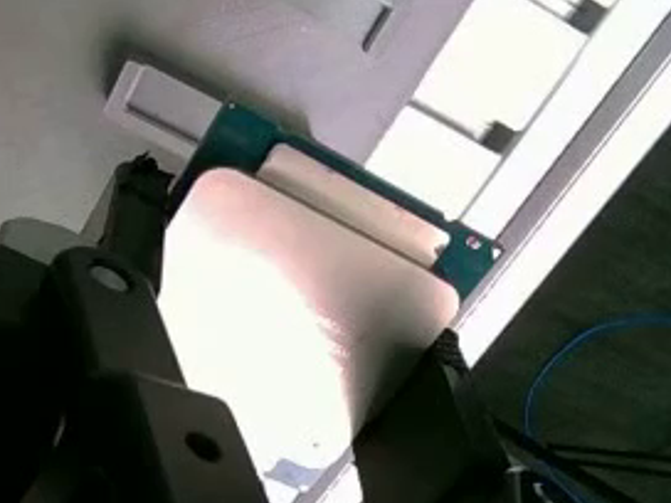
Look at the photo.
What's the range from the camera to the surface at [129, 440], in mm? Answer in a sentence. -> The range from the camera to the surface at [129, 440] is 84 mm.
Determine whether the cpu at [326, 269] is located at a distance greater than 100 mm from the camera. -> yes
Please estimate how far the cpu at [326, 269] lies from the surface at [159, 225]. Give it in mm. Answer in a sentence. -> The segment joining the cpu at [326, 269] and the surface at [159, 225] has a length of 25 mm.
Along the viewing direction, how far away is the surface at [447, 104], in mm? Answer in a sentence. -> The distance between the camera and the surface at [447, 104] comes out to 291 mm.
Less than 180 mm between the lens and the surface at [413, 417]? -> yes
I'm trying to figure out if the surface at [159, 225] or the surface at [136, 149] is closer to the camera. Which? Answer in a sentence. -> Of the surface at [159, 225] and the surface at [136, 149], the lower depth value goes to the surface at [159, 225].
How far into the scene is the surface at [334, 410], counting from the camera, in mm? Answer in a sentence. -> The picture puts the surface at [334, 410] at a depth of 150 mm.
